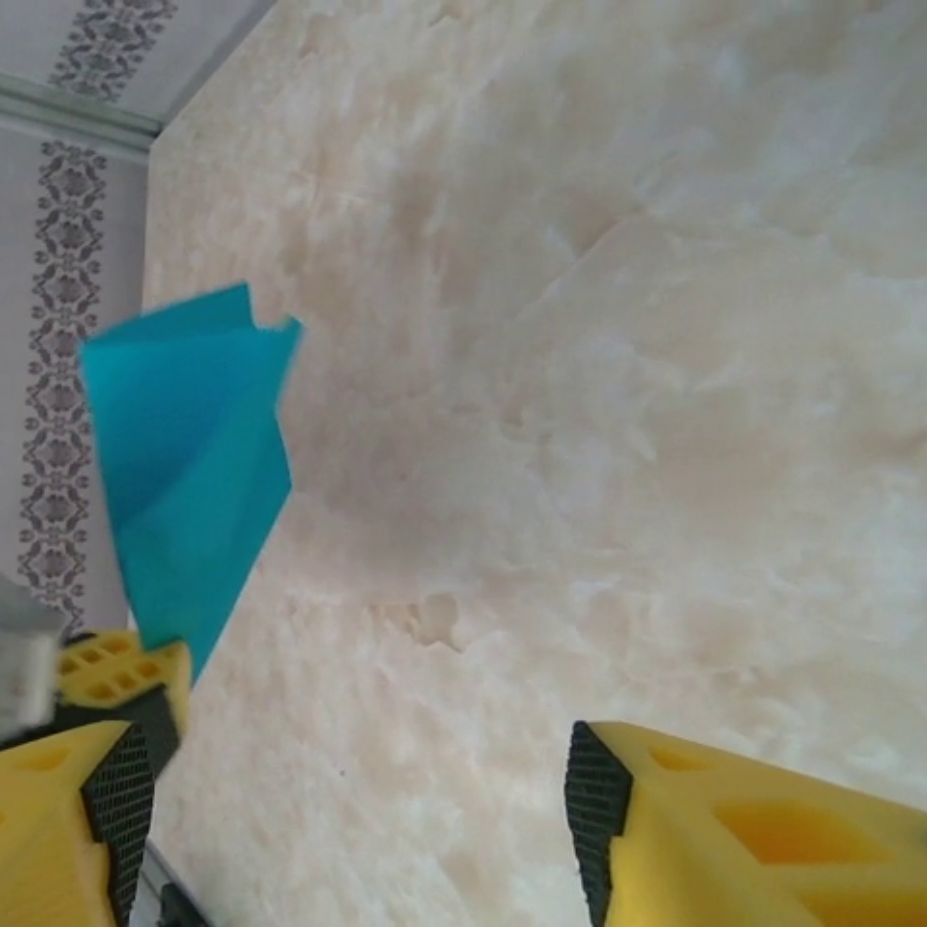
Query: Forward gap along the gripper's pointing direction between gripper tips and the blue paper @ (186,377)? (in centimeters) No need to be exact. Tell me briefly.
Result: Roughly 19 centimetres.
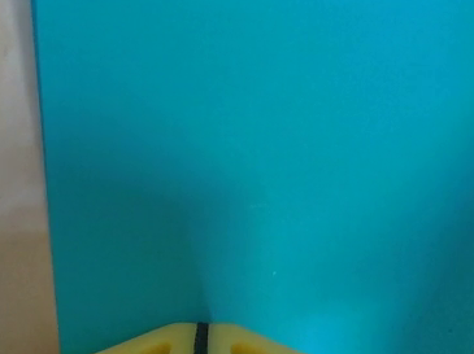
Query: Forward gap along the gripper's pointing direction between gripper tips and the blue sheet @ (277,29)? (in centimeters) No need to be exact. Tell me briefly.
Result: Roughly 2 centimetres.
